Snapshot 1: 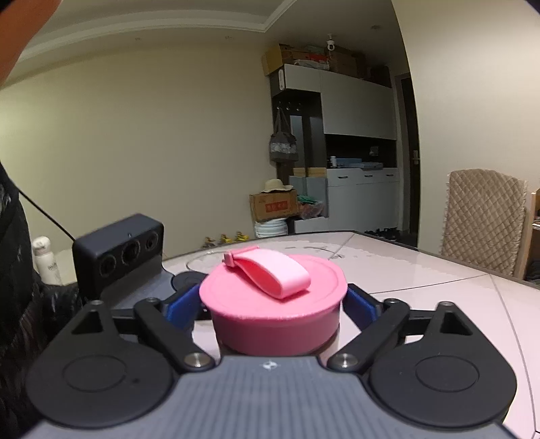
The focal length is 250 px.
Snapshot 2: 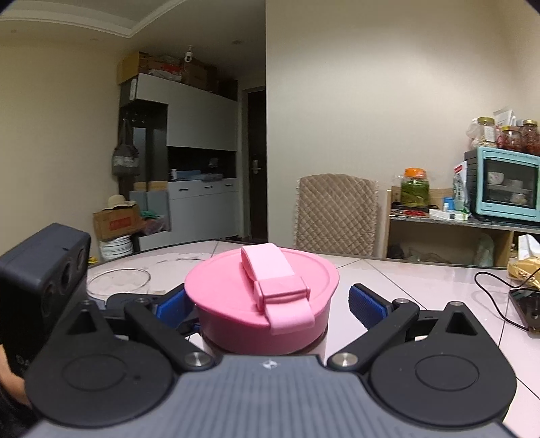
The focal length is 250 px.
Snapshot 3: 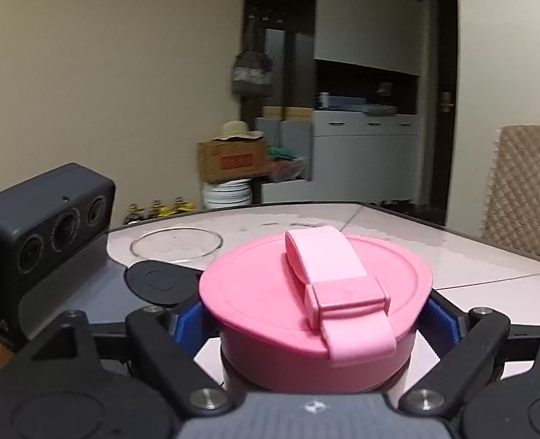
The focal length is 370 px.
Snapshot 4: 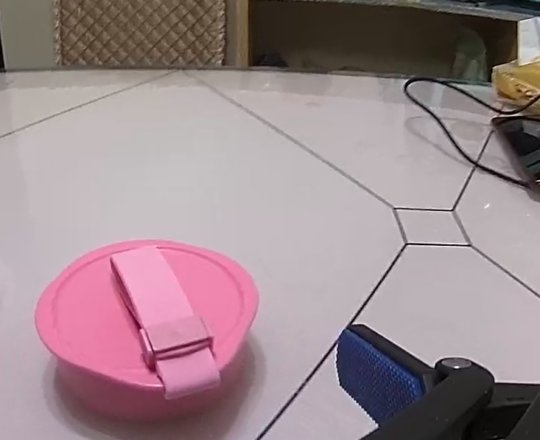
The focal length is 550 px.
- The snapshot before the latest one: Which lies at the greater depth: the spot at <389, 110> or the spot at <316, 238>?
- the spot at <389, 110>
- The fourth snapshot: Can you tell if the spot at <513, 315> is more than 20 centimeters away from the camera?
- yes
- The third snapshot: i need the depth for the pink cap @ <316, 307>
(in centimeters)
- about 10 centimeters
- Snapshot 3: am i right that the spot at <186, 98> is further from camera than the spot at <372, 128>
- no
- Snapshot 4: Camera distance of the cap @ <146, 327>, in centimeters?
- about 19 centimeters
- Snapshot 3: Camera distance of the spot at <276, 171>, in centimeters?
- about 238 centimeters
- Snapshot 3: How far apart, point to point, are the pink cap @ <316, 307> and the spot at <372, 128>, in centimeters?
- about 274 centimeters
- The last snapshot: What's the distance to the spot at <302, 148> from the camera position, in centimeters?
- about 46 centimeters
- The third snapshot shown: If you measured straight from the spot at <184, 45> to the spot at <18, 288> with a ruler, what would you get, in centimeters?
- about 234 centimeters
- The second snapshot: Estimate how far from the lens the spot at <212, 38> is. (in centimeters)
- about 187 centimeters
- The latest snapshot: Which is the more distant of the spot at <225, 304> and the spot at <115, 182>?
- the spot at <115, 182>
